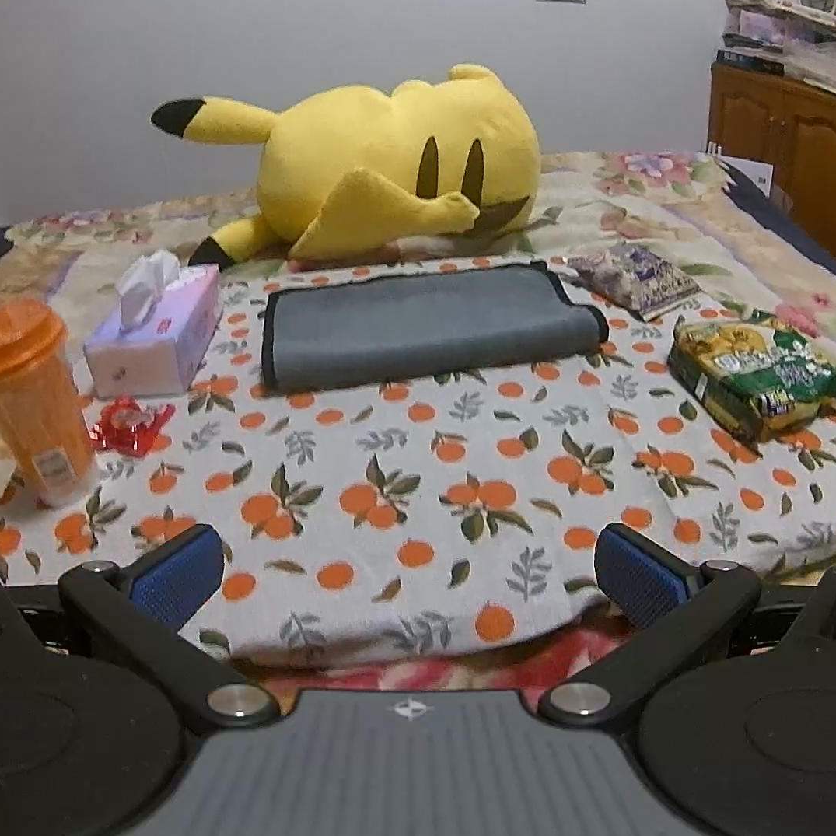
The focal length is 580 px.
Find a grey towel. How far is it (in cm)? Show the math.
Location: (397, 325)
Edge pixels: (263, 345), (574, 303)
Apparent span = sqrt((574 - 263)**2 + (345 - 303)**2) = 314 px
Actual span ~ 29.9 cm
Depth = focal length * actual span / apparent span = 580 * 29.9 / 314 = 55.2 cm
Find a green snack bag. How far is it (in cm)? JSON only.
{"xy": [750, 371], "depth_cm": 41.0}
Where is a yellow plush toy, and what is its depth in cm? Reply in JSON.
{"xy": [362, 167], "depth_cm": 61.9}
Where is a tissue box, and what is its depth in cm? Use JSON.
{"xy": [155, 357], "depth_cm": 45.3}
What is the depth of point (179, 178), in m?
1.661
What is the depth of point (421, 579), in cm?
31.7
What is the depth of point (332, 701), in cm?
6.0
